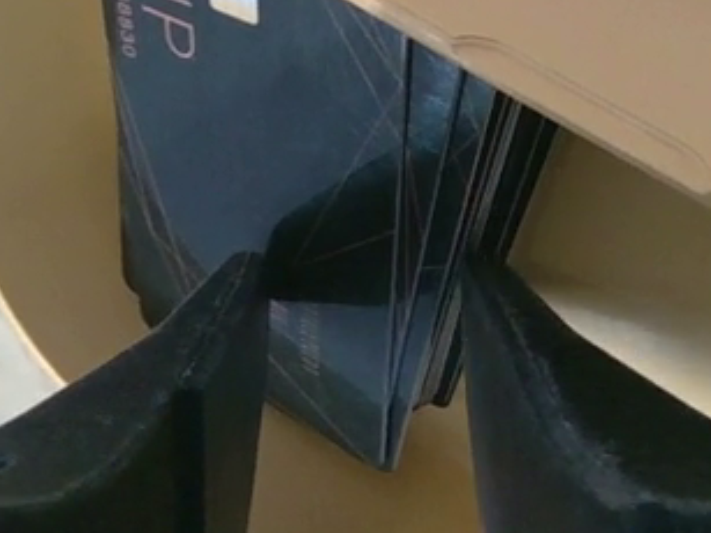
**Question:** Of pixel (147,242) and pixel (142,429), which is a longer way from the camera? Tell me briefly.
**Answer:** Checking pixel (147,242) against pixel (142,429), the farther from the camera turns out to be pixel (147,242).

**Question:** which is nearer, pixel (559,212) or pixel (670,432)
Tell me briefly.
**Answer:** Comparing how far pixel (559,212) and pixel (670,432) are from the camera, the nearer is pixel (670,432).

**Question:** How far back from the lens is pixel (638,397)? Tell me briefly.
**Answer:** Along the camera's viewing axis, pixel (638,397) is 3.7 inches out.

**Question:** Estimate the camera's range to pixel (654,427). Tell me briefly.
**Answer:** The camera is separated from pixel (654,427) by 3.4 inches.

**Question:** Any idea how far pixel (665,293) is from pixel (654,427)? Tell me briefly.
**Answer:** The Euclidean distance from pixel (665,293) to pixel (654,427) measures 2.2 inches.

